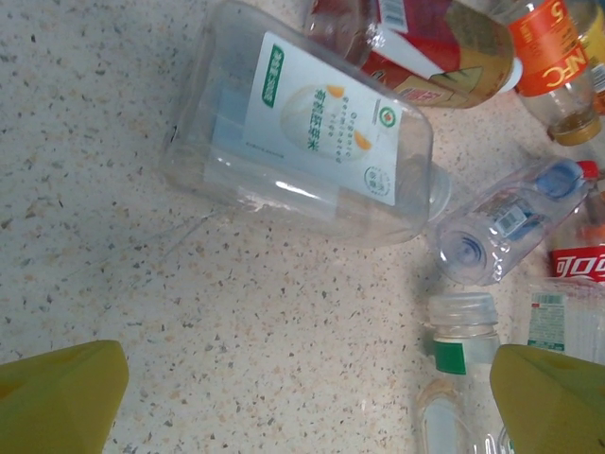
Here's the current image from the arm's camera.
Q: If the frame were rotated by two half-turns, where would the orange label seen at (x=551, y=54) sit relative to the green label seen at (x=276, y=61), left or right?
A: Right
Q: If the aim is to nudge the green label seen at (x=276, y=61) so it ends up nearer the orange label seen at (x=551, y=54), should the gripper contact the green label seen at (x=276, y=61) on its left or right side from the camera's perspective?
A: Left
